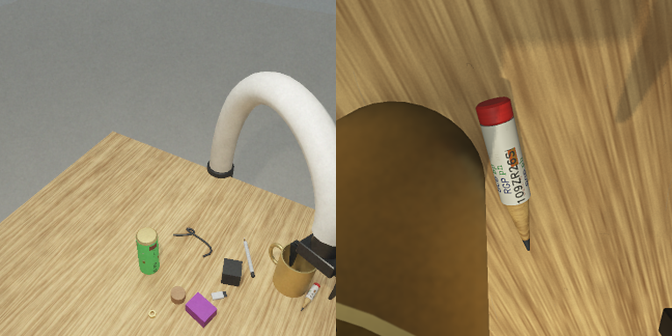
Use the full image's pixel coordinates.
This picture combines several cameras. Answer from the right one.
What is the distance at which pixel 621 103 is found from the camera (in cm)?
13.9

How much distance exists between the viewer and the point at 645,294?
0.645ft

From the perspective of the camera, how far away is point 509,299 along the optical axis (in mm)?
189

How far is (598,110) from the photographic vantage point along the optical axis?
5.51 inches

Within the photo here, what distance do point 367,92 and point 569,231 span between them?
13.2cm

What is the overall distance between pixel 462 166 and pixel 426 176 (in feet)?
0.09

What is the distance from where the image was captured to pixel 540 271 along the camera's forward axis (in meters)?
0.18

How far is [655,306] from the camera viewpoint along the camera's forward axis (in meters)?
0.20

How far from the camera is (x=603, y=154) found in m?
0.15

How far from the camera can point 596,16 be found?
12.3 centimetres

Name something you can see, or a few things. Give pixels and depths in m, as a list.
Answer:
- marker (506, 161): 0.130 m
- mug (352, 257): 0.043 m

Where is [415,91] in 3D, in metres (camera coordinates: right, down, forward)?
(-0.041, -0.035, 0.130)

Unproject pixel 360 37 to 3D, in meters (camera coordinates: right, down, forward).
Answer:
(-0.061, -0.055, 0.119)
